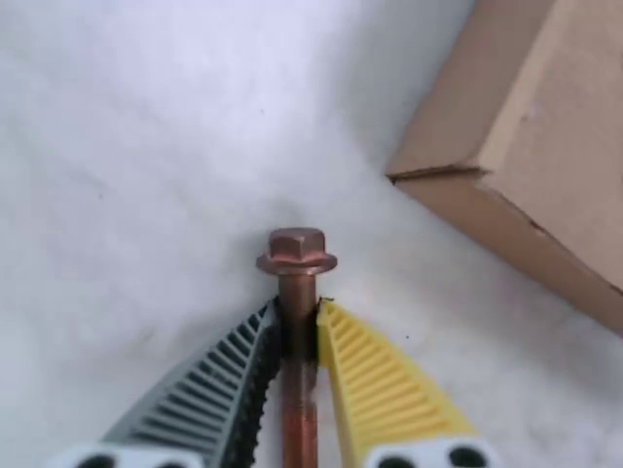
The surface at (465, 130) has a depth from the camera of 10.0 cm.
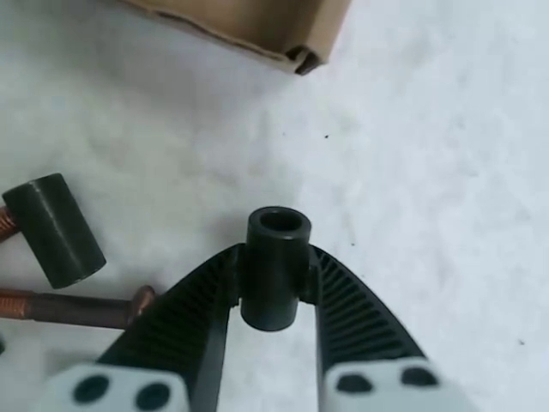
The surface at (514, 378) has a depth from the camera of 14.7 cm.
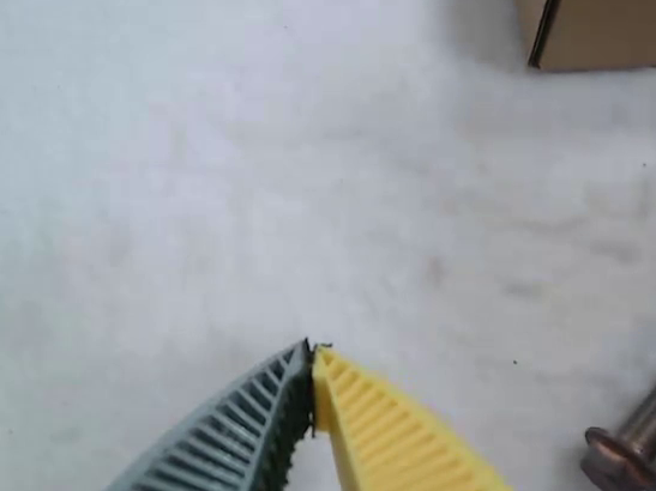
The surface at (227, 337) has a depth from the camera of 18.3 cm.
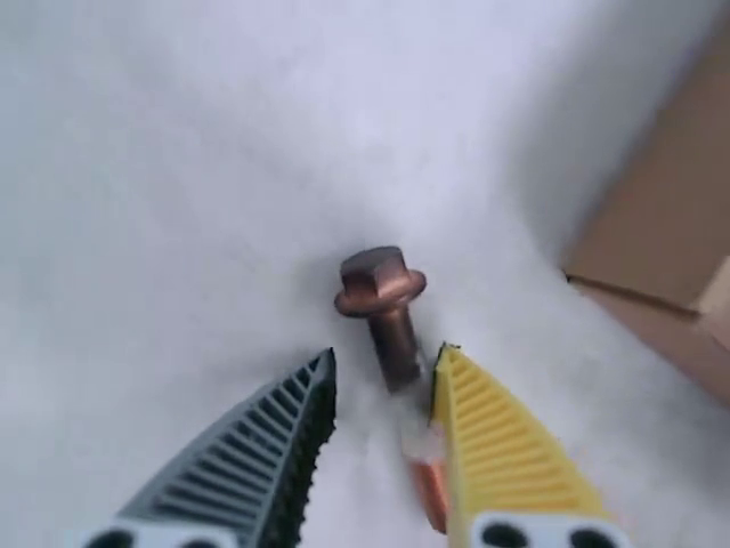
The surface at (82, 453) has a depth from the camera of 13.0 cm.
